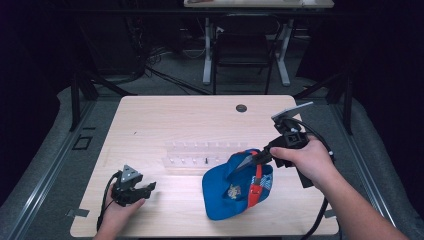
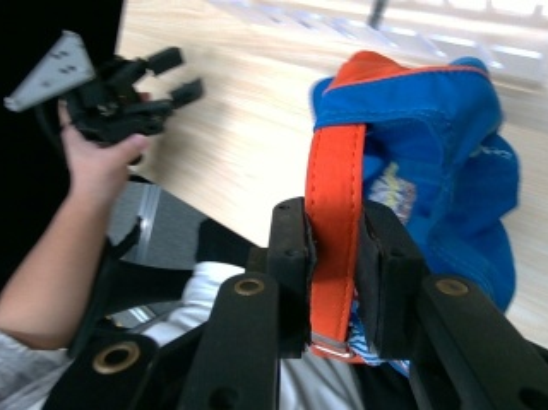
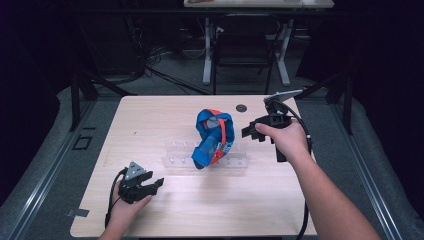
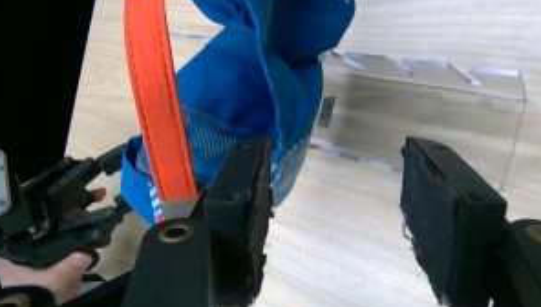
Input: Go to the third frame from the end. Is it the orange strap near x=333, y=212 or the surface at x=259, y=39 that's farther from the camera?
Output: surface at x=259, y=39
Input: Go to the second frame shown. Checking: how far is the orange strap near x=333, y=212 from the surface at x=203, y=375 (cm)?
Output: 6.3
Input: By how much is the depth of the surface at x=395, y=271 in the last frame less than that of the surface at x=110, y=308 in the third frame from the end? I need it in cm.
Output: 30.2
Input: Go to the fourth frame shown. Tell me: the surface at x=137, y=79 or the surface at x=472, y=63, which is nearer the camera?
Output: surface at x=137, y=79
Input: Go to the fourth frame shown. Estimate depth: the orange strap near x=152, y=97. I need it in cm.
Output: 14.3
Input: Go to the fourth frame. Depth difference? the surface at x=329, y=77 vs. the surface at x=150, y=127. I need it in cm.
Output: 17.9
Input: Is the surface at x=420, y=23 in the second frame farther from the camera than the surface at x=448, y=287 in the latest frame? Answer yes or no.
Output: yes
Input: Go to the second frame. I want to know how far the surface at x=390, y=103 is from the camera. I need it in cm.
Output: 11.2
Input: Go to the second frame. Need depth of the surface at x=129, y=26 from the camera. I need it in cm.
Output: 54.1
